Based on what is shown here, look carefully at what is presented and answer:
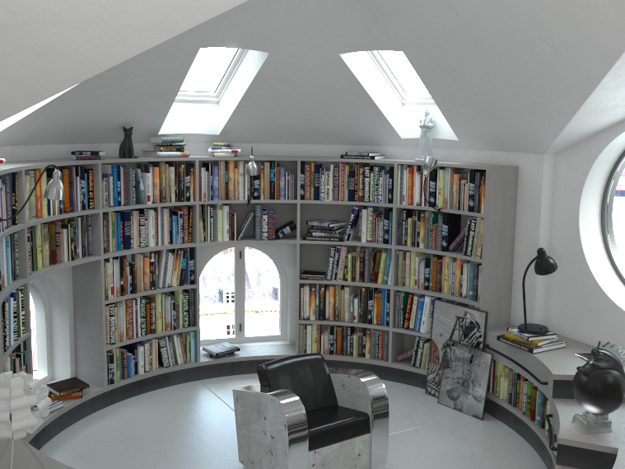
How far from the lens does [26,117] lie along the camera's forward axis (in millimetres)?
5075

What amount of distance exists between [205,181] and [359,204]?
1.41 m

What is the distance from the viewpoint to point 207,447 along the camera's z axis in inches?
214

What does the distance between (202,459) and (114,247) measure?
195 centimetres

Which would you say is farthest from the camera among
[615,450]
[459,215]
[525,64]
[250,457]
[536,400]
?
[459,215]

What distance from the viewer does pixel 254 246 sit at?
7265 mm

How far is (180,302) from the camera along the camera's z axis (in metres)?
6.67

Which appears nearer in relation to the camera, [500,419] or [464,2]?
[464,2]

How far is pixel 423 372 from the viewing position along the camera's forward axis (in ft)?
21.7

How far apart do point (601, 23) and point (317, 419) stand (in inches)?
118

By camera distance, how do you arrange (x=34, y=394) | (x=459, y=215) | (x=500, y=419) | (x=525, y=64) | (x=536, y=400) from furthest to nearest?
1. (x=459, y=215)
2. (x=500, y=419)
3. (x=536, y=400)
4. (x=525, y=64)
5. (x=34, y=394)

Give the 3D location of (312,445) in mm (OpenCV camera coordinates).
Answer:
(2, 1345, 4682)

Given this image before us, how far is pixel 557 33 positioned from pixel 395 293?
10.4ft

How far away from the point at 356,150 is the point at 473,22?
261 centimetres

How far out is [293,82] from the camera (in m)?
6.13

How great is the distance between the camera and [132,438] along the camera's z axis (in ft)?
18.4

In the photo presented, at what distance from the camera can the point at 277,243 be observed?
283 inches

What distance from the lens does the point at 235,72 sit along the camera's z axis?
250 inches

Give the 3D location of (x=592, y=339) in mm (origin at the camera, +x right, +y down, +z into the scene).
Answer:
(2194, 820, 5642)

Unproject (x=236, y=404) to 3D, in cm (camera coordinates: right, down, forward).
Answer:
(-52, 117, 509)

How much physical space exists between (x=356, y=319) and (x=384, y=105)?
2.01 meters

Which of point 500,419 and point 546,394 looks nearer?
point 546,394
